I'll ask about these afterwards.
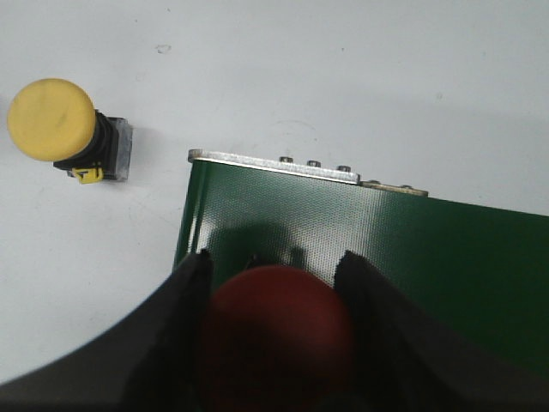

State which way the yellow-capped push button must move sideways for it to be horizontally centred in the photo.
right
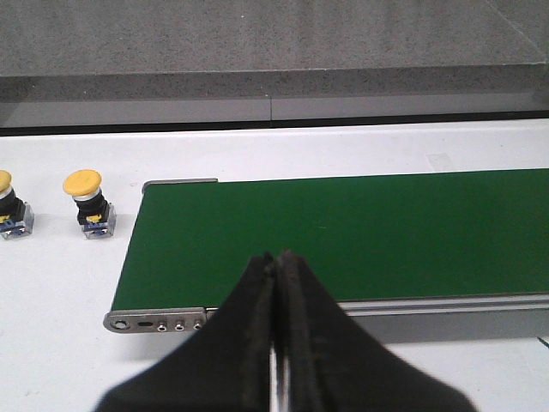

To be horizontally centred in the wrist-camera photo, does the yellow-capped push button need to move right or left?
right
